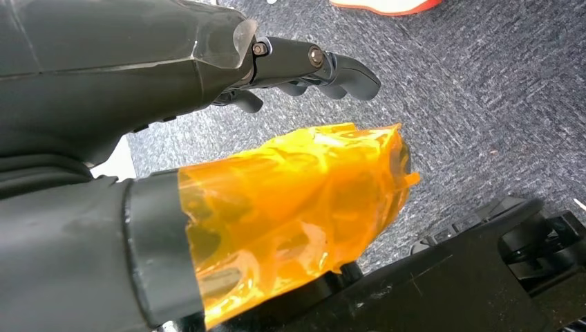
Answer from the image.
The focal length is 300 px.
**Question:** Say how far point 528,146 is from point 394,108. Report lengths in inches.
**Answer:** 10 in

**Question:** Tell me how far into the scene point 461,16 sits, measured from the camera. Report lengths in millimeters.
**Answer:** 599 mm

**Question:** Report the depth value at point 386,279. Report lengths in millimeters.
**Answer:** 117 mm

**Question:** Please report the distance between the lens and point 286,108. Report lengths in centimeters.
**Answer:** 91 cm

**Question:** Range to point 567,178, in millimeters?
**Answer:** 488 mm

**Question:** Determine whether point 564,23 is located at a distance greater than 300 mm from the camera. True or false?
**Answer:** True

